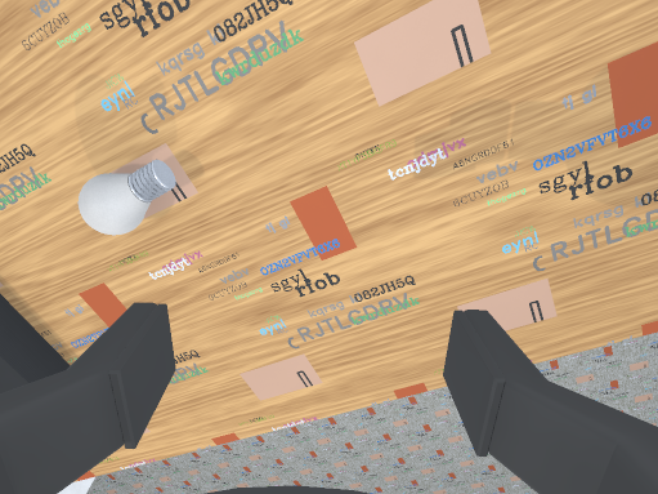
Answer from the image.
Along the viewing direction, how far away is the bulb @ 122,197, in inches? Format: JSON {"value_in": 8.3}
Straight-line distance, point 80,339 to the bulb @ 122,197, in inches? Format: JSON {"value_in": 5.9}
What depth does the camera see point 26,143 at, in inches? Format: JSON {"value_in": 8.9}
